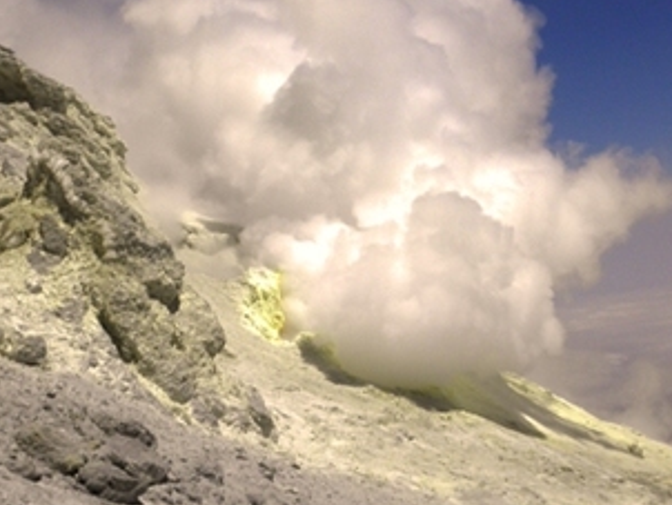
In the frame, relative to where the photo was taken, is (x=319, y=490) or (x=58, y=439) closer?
(x=58, y=439)

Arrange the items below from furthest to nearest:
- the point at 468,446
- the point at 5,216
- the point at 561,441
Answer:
the point at 561,441 > the point at 468,446 > the point at 5,216

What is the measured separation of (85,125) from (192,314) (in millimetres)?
6881

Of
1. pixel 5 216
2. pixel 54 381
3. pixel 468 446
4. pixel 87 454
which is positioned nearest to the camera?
pixel 87 454

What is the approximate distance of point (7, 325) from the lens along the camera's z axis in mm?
14913

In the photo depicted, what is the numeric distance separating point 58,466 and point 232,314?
14.6m

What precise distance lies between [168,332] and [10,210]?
3.52 meters

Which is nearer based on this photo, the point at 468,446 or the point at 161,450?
the point at 161,450

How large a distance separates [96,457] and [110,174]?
13.2 meters

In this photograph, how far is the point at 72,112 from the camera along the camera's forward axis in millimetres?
24213

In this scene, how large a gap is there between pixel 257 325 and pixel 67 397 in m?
12.9

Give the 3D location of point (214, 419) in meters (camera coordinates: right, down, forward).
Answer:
(-2.06, 2.79, 17.09)

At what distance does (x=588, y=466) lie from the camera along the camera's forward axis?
2136 centimetres

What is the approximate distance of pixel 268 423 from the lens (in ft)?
59.9

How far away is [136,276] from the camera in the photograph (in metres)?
18.8

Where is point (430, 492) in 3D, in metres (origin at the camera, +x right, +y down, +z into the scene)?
(1.58, 3.94, 16.78)

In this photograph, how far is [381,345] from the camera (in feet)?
79.4

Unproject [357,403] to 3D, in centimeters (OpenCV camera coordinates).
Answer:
(48, 328, 2207)

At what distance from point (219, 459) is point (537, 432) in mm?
14211

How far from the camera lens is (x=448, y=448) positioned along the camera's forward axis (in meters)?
20.5

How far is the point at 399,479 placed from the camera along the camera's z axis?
1721 centimetres

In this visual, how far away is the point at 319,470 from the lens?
53.3ft

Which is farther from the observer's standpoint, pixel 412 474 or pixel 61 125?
pixel 61 125
